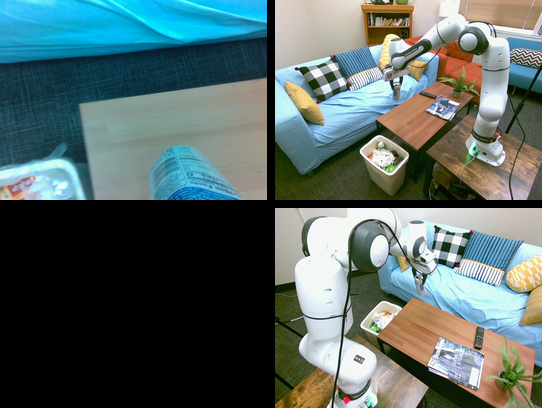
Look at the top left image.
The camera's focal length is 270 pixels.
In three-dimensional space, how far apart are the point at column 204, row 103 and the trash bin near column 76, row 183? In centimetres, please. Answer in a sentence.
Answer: The point at column 204, row 103 and the trash bin near column 76, row 183 are 23.4 cm apart.
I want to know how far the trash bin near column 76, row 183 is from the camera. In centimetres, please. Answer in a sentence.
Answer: In camera coordinates, the trash bin near column 76, row 183 has a depth of 42.7 cm.
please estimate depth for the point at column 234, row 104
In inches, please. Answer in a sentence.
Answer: The point at column 234, row 104 has a depth from the camera of 16.2 in.
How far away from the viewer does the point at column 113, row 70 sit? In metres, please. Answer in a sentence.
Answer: The point at column 113, row 70 lies at roughly 0.752 m from the camera.
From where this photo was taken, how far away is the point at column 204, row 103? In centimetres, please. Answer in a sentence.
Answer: The distance between the lens and the point at column 204, row 103 is 40.9 cm.
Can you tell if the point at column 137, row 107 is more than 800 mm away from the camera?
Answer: no
